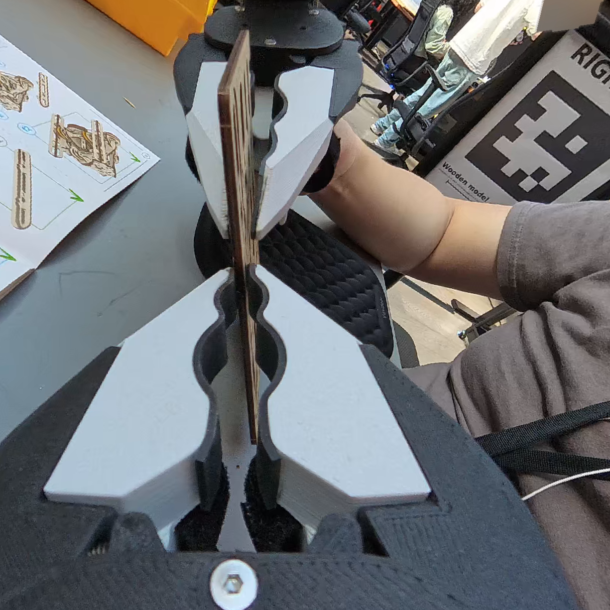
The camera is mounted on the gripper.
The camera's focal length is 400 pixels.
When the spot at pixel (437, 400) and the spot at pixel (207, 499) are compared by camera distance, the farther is the spot at pixel (437, 400).
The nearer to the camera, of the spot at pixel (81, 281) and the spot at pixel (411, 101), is the spot at pixel (81, 281).
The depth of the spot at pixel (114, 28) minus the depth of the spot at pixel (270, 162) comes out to 20.5 centimetres.
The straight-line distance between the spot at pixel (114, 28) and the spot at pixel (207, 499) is 44.5 centimetres.
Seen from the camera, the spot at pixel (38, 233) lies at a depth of 18.4 centimetres.
